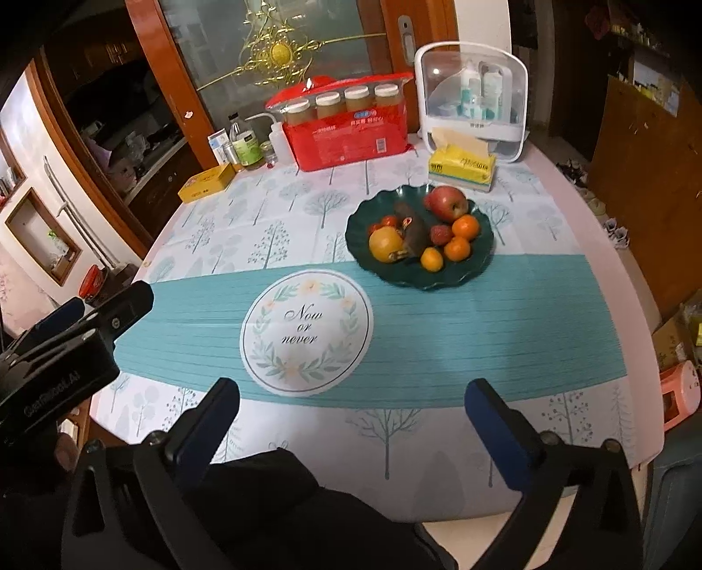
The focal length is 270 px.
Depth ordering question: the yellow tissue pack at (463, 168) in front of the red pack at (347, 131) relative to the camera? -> Yes
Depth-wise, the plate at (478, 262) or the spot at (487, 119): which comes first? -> plate at (478, 262)
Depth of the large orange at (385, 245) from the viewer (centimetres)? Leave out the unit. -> 37.9
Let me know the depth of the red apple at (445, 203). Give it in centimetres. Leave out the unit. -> 39.5
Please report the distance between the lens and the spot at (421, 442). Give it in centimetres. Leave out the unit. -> 26.9
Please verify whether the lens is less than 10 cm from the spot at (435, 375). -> No
